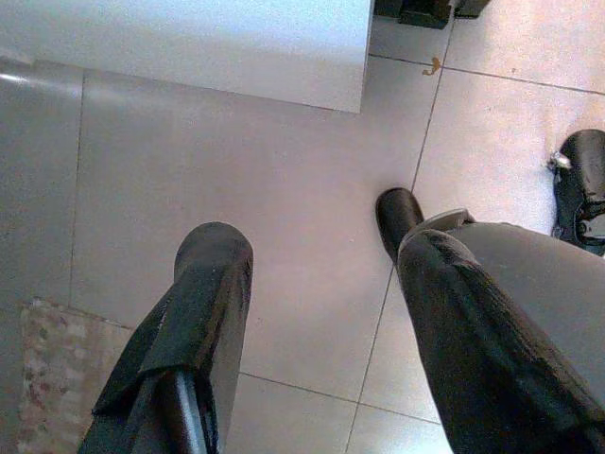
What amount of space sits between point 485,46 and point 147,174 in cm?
57.4

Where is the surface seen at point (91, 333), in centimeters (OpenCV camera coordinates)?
(-41.0, 20.5, 73.3)

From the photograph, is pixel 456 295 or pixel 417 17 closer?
pixel 456 295

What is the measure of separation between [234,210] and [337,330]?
10.67 inches

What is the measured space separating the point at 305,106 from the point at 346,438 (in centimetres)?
58.8

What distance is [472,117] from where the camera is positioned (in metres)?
0.578

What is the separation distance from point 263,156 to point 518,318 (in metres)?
0.590

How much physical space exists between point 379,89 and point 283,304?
15.12 inches

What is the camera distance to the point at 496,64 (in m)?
0.561

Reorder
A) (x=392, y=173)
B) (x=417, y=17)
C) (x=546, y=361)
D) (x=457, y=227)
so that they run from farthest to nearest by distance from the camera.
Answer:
1. (x=392, y=173)
2. (x=417, y=17)
3. (x=457, y=227)
4. (x=546, y=361)

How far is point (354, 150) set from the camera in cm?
60.9

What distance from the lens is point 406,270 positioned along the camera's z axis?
0.345 feet

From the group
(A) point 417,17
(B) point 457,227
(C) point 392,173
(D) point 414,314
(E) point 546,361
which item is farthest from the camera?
(C) point 392,173

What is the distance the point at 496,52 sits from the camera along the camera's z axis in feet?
1.831

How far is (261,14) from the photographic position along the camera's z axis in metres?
0.240

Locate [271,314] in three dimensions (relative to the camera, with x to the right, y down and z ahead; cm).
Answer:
(-5.9, 15.4, 67.4)

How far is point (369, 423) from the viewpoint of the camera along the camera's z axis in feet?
2.260

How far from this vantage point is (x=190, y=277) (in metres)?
0.071

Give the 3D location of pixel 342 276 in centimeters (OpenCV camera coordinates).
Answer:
(6.2, 8.5, 64.7)

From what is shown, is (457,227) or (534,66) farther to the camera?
(534,66)

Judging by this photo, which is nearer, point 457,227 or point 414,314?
point 414,314

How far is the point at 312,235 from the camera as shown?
2.106 ft

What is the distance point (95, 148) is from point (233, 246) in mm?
702
